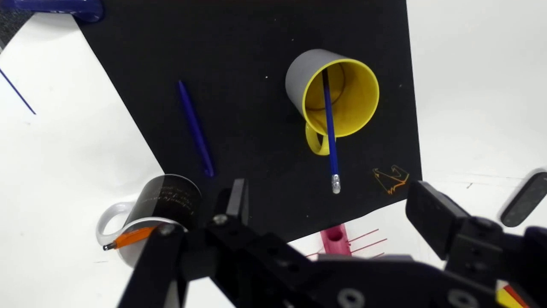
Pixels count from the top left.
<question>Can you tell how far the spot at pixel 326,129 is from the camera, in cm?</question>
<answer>32.9 centimetres</answer>
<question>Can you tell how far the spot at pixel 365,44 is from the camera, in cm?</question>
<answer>37.3 centimetres</answer>
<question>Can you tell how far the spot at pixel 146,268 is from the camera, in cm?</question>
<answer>8.7 centimetres</answer>
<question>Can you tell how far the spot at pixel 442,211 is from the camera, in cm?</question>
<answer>12.7 centimetres</answer>
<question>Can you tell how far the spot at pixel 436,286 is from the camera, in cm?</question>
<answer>7.4 centimetres</answer>
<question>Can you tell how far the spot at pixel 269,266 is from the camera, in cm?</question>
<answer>8.4 centimetres</answer>
